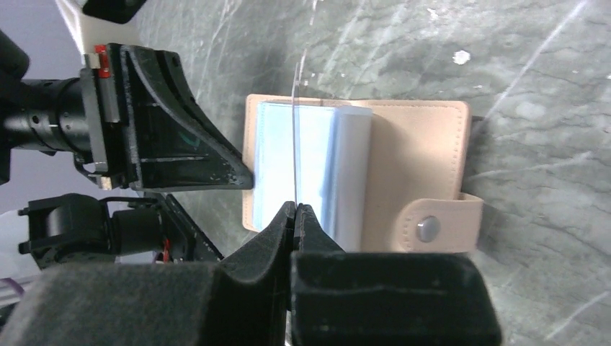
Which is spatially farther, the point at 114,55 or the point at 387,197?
the point at 114,55

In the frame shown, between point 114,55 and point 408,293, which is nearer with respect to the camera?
point 408,293

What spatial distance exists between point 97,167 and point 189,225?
7.90 inches

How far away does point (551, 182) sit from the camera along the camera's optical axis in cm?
12.3

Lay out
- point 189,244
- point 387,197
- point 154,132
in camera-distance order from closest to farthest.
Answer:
point 387,197, point 154,132, point 189,244

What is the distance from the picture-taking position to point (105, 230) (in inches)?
15.12

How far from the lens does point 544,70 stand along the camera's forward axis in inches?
4.89

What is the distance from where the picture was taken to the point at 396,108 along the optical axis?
0.542ft

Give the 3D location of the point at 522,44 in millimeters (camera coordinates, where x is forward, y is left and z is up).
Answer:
(130, -88, 53)

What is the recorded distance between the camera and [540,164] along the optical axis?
0.413ft

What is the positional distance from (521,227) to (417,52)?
9.8 centimetres

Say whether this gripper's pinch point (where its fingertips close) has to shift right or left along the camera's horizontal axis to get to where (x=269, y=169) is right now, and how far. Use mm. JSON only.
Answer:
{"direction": "left", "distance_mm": 23}

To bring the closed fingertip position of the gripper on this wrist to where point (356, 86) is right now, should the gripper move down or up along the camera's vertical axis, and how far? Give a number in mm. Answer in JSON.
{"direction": "up", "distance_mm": 72}

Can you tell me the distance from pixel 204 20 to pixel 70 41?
0.351 m

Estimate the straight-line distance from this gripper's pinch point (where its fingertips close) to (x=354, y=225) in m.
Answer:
0.049

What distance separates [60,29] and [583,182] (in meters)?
0.714

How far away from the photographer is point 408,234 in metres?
0.118

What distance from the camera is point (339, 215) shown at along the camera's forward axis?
0.582ft

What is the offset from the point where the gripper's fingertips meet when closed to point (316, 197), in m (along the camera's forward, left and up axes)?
(0.030, -0.009, 0.004)

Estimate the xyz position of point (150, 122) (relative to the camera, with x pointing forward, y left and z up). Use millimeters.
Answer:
(224, 116, 35)

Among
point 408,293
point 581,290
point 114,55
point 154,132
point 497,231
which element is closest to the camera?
point 408,293

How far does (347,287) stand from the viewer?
0.032 m

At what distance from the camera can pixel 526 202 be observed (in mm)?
130

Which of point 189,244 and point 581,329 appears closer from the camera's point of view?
point 581,329

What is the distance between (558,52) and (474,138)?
0.145 ft

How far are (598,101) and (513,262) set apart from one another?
0.230ft

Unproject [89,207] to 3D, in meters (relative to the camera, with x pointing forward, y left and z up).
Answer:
(0.381, 0.273, -0.045)
